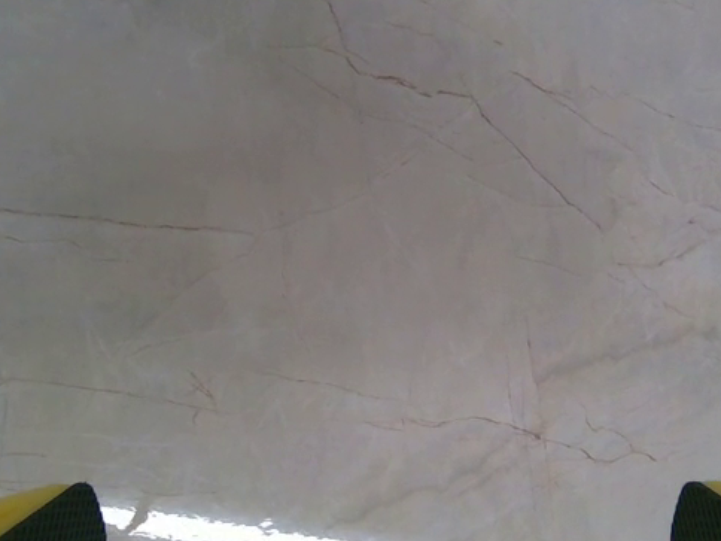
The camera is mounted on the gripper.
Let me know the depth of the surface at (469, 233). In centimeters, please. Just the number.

16.4

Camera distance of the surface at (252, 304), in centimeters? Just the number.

14.5

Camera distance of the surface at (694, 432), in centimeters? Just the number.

20.1

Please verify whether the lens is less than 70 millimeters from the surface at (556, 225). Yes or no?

No.

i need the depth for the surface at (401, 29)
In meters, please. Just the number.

0.153

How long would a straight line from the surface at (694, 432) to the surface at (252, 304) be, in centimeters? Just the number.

16.4

